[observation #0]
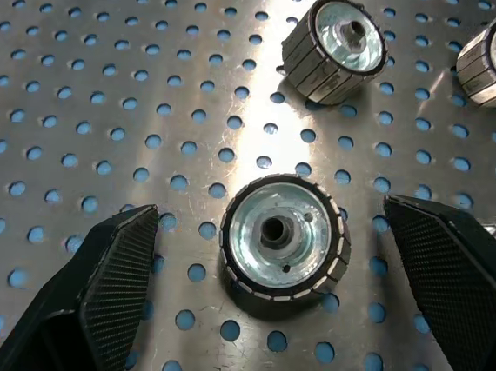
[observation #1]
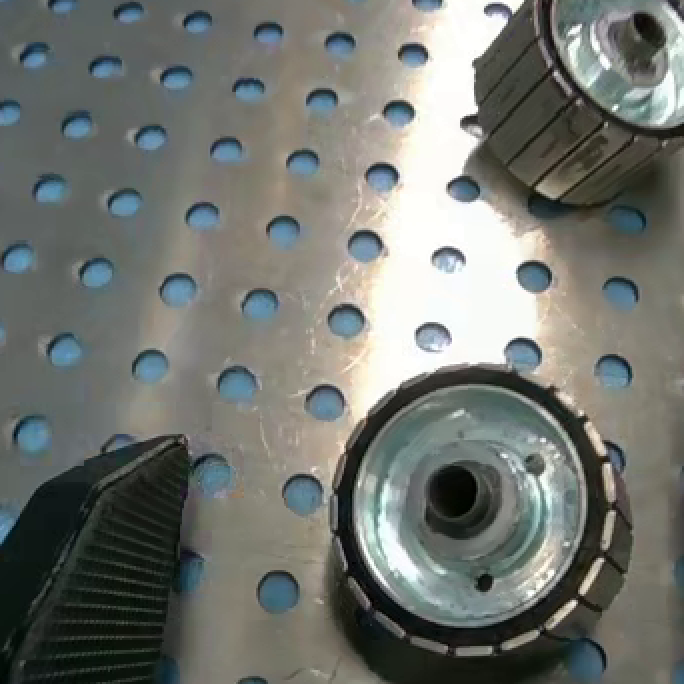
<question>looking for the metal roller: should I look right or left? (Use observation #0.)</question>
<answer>right</answer>
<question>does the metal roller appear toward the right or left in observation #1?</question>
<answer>right</answer>
